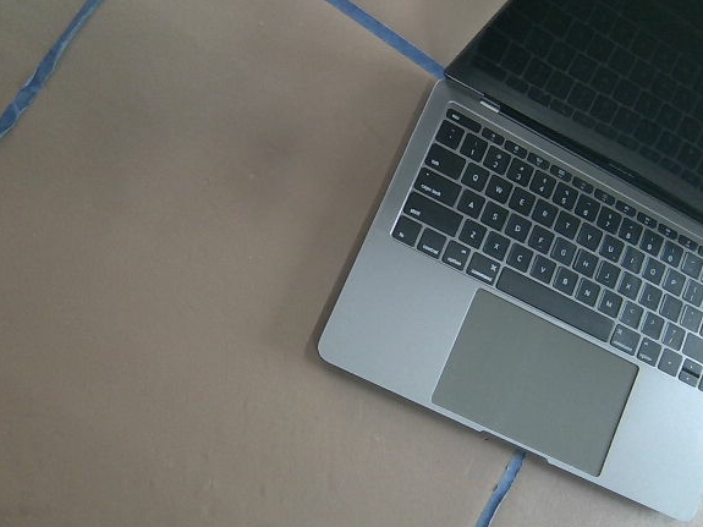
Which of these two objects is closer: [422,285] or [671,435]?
[422,285]

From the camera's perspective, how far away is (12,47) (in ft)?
1.16

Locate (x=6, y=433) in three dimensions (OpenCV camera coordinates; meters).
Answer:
(-0.205, 0.101, 0.333)

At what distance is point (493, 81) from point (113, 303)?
11.67 inches

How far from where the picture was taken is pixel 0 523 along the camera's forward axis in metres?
0.33

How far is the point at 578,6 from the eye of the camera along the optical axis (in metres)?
0.42

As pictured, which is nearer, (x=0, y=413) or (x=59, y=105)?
(x=0, y=413)

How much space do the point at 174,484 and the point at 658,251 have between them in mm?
378

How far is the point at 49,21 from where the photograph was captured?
1.176 ft

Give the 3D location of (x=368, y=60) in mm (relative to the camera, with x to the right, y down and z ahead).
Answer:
(12, -141, 399)

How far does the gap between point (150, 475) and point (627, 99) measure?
41.1 centimetres

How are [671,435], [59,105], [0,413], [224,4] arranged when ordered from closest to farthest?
[0,413], [59,105], [224,4], [671,435]

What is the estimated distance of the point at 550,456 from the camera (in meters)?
0.40

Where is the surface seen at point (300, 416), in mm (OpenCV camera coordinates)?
(-34, 100, 369)

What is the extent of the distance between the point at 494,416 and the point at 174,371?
0.710 feet

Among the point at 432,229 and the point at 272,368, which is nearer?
the point at 272,368

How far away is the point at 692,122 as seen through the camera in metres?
0.42

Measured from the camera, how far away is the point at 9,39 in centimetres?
35.2

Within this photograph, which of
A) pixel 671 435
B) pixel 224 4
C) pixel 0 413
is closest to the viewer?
pixel 0 413

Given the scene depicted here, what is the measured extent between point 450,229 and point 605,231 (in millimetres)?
121

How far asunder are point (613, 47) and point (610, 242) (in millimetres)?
142

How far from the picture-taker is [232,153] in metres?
0.38

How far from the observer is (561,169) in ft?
1.37
